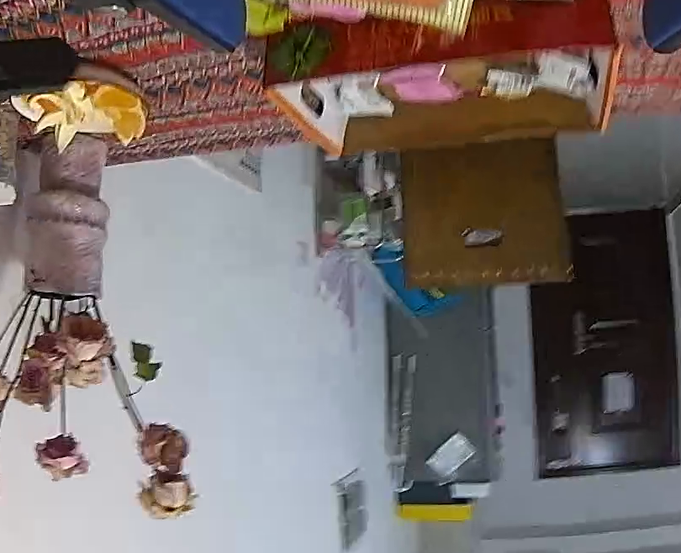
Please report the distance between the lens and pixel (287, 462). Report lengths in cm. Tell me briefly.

Depth: 193 centimeters.

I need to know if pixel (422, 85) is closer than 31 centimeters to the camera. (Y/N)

N

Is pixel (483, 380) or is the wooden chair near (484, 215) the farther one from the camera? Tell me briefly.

It would be pixel (483, 380).

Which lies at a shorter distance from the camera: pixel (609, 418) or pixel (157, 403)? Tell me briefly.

Pixel (157, 403) is closer.

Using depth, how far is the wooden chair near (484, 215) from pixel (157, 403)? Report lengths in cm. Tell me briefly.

About 83 centimeters.

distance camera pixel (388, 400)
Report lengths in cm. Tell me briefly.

I'd estimate 324 centimeters.

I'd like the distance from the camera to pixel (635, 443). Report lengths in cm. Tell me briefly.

I'd say 436 centimeters.

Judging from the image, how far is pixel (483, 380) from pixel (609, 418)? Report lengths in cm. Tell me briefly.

Around 195 centimeters, point to point.

